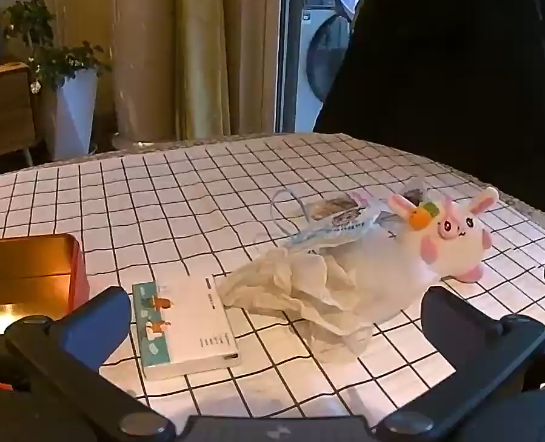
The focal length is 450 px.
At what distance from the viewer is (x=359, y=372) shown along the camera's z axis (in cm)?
38.2

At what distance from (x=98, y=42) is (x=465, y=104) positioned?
1.615 m

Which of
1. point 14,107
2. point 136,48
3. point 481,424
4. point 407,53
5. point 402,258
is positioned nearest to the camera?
point 481,424

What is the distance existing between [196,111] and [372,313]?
60.99 inches

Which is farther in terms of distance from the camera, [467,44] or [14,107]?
[14,107]

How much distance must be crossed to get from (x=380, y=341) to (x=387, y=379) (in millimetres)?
46

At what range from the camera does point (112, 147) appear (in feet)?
6.613

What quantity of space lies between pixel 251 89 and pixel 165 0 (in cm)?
52.6

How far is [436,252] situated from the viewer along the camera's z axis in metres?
0.450

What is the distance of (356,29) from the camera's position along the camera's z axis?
98.5 centimetres

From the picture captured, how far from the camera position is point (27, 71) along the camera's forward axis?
1.507 m

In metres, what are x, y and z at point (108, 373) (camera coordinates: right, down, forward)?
(-0.141, 0.134, 0.361)

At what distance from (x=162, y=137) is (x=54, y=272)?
1.584 metres

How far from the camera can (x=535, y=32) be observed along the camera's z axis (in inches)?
28.93

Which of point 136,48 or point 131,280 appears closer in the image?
point 131,280

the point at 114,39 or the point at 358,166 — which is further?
the point at 114,39

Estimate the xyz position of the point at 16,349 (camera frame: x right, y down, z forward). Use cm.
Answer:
(-5.2, 2.7, 8.0)

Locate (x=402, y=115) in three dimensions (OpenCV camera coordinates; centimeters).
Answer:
(27.4, -21.8, 90.8)

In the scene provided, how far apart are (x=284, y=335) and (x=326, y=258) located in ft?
0.270

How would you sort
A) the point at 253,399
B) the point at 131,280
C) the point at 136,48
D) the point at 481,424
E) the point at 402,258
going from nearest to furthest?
the point at 481,424, the point at 253,399, the point at 402,258, the point at 131,280, the point at 136,48

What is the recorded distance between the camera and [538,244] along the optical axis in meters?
0.552

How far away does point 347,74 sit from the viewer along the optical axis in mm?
1009

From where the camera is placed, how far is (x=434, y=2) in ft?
2.685
